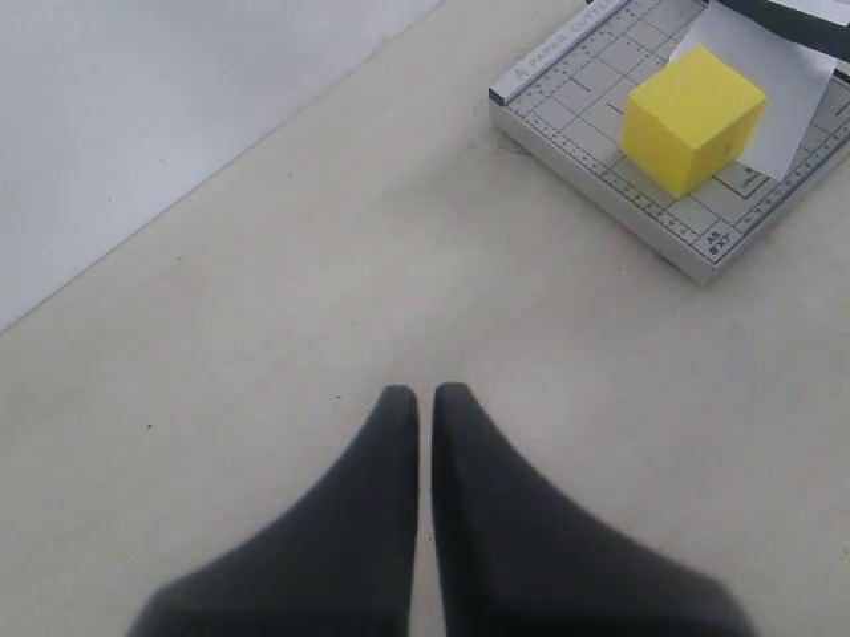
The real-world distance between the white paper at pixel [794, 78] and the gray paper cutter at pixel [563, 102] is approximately 16.5 cm.
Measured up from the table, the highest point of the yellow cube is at 9.8 cm.
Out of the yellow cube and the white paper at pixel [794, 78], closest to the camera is the yellow cube.
